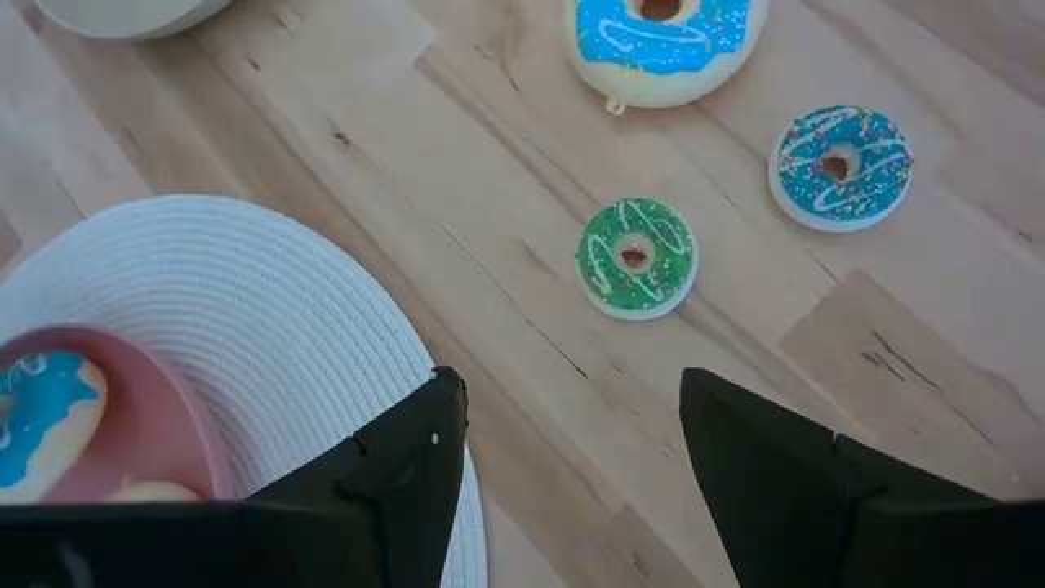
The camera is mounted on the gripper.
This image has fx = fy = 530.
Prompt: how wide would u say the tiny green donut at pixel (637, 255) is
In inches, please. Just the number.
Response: 1.9

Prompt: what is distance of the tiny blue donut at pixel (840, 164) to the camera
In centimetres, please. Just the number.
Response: 19.9

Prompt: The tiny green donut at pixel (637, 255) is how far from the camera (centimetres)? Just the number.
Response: 22.0

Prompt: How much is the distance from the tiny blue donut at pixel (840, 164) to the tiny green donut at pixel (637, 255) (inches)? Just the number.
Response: 3.2

